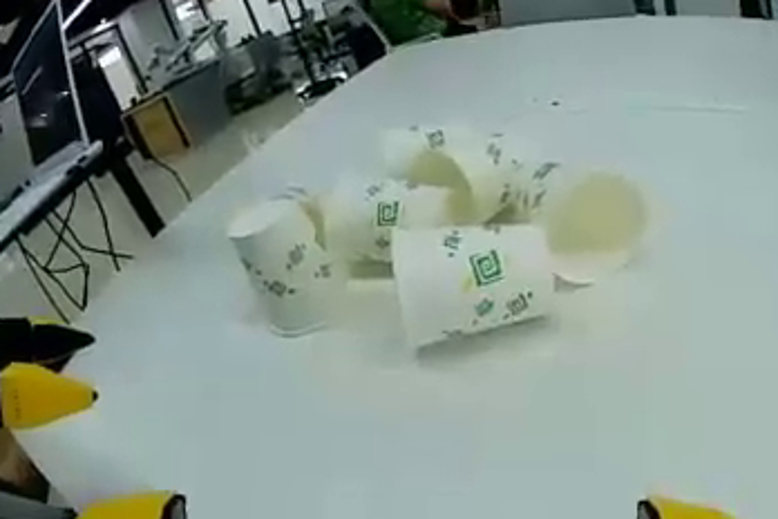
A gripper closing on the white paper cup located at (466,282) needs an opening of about 5.6cm.
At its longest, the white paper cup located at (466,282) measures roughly 8.2cm.
